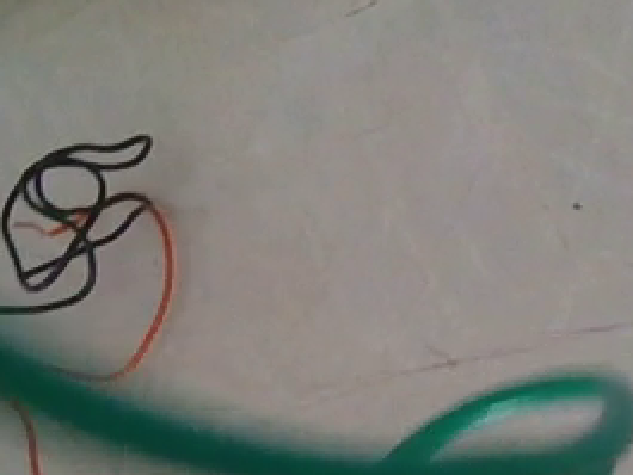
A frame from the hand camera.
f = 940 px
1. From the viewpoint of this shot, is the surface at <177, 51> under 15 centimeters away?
No.
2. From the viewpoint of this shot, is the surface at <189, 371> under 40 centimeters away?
Yes.
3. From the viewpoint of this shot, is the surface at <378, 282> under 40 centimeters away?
Yes.
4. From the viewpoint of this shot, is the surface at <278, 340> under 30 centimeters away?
Yes.
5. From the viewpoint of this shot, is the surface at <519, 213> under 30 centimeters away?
Yes.
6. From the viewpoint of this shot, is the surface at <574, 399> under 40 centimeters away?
Yes.
